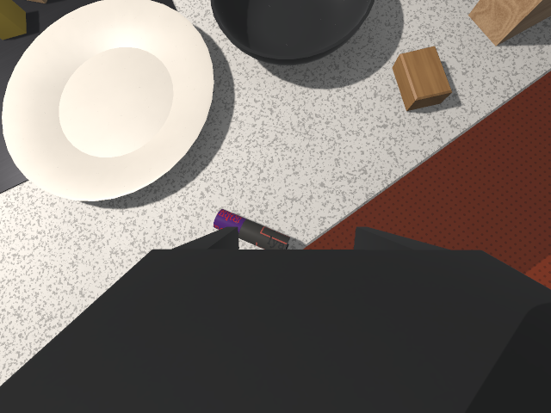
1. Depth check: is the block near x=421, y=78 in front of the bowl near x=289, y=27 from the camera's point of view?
Yep
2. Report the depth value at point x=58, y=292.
Approx. 0.217 metres
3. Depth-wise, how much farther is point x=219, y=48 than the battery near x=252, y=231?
Approx. 0.053 metres
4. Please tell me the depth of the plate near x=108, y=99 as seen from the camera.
Approx. 0.241 metres
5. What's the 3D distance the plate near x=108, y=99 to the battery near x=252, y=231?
Approx. 0.209 metres
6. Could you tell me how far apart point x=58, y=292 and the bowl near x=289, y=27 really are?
Approx. 0.343 metres
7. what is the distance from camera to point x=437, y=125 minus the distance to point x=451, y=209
Approx. -0.655 metres
